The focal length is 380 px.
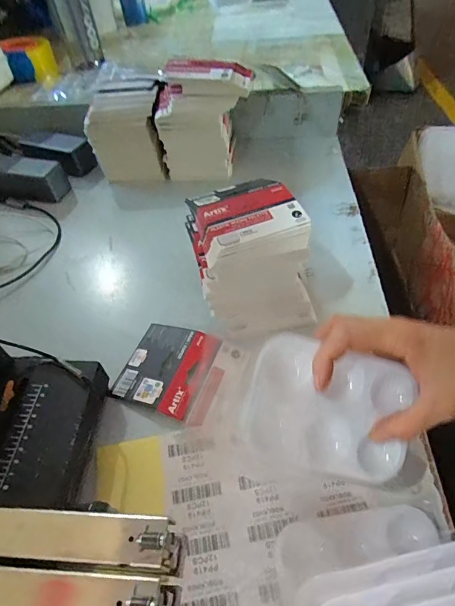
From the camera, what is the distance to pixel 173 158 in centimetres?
63.8

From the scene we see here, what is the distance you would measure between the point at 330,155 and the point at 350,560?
620mm

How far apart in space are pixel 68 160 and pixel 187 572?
641 mm

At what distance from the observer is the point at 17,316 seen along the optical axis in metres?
0.48

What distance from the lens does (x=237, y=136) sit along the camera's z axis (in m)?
0.69

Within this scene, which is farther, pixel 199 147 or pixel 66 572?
pixel 199 147

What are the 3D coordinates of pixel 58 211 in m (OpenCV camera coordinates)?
(-0.275, -0.149, 0.617)

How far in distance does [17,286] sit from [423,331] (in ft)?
1.61

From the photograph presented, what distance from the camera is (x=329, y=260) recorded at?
0.52 metres

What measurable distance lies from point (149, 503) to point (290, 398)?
168 mm

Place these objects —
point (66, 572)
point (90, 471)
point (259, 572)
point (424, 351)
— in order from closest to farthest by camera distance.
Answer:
point (66, 572), point (424, 351), point (259, 572), point (90, 471)

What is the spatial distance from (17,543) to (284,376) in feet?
0.63

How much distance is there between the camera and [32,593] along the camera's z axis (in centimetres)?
20.7

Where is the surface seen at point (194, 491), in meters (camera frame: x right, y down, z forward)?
(-0.029, 0.168, 0.337)

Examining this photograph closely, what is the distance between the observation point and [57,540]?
0.22 m

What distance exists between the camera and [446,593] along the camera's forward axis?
21.0 cm

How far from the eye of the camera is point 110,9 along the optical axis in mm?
1047

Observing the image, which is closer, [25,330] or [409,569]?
[409,569]

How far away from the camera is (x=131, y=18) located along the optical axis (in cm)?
107.9

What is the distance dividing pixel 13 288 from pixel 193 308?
9.79 inches

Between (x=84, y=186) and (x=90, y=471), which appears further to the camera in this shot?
(x=84, y=186)

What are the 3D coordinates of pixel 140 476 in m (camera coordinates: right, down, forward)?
(-0.079, 0.158, 0.345)

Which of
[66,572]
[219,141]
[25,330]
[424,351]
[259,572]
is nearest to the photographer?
[66,572]
